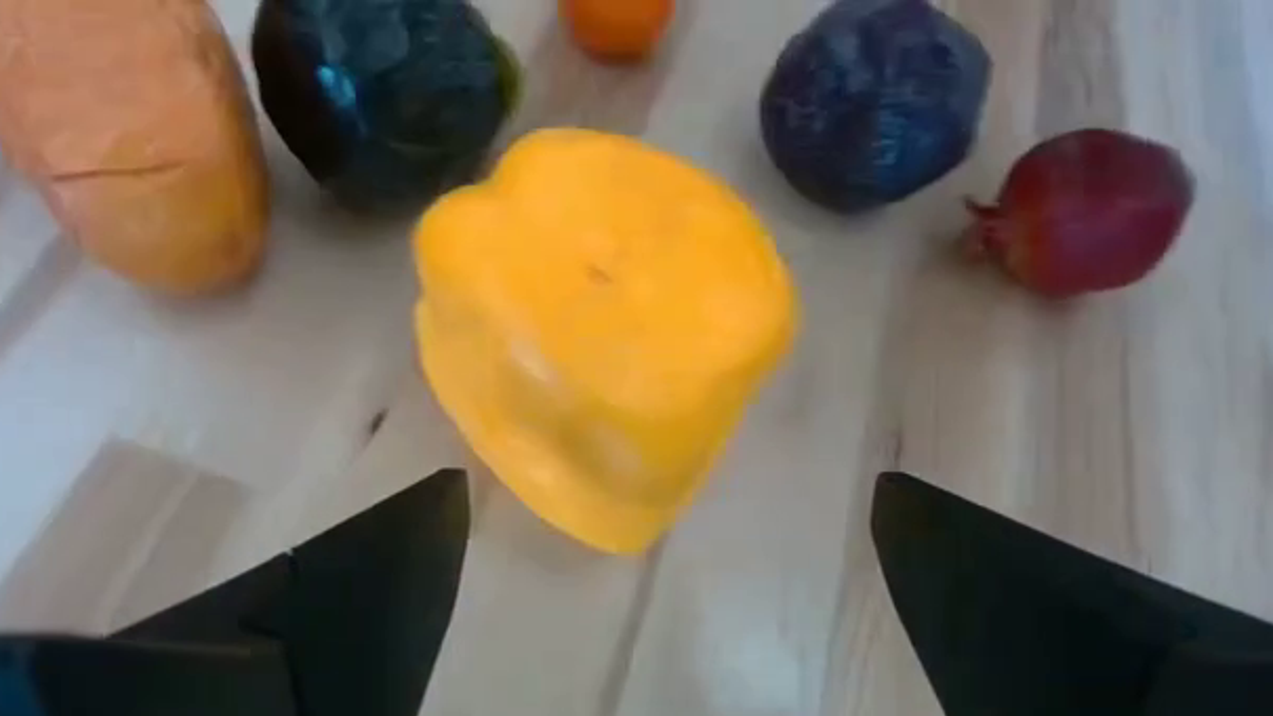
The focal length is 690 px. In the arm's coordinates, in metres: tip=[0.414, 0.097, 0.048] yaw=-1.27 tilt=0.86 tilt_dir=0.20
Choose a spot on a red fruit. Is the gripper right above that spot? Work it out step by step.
Red fruit: at (1082, 207)
Spot straight below the gripper: (640, 555)
Error right in the image ≈ 0.115 m
Error up in the image ≈ 0.089 m
Image right, in the arm's axes = (cos(yaw), sin(yaw)) = (cos(-1.27), sin(-1.27)) = (0.296, -0.955)
Image up, in the arm's axes = (-sin(yaw), cos(yaw)) = (0.955, 0.296)
Move = error right × image right + error up × image up = 0.115 × (0.296, -0.955) + 0.089 × (0.955, 0.296) = (0.119, -0.083) m
Target = tip + move = (0.414, 0.097) + (0.119, -0.083) = (0.533, 0.014) m
Distance to move = √(0.119² + (-0.083)²) = 0.145 m
Lined up (within 0.02 m)? 0.145 ≥ 0.02, so no
